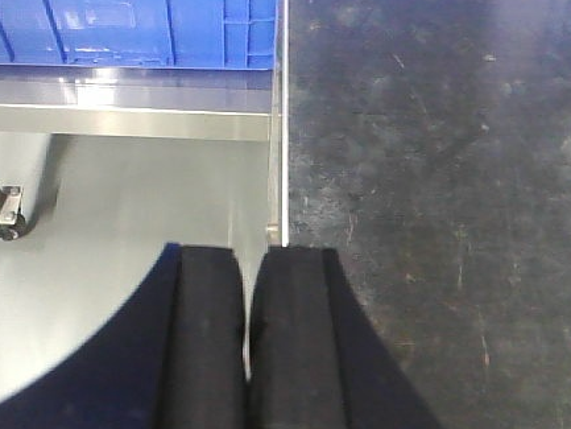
Range to the spot at [107, 359]?
8.4 centimetres
Identify whichever of the spot at [139, 387] and the spot at [95, 165] lies farther from the camera.
the spot at [95, 165]
Distance of the spot at [340, 31] relative to the spot at [95, 165]?
98.2 centimetres
Need depth of the spot at [82, 93] from the camera.
77.5 centimetres
If I'm looking through this camera, how far away is the spot at [329, 399]?
8.6 centimetres
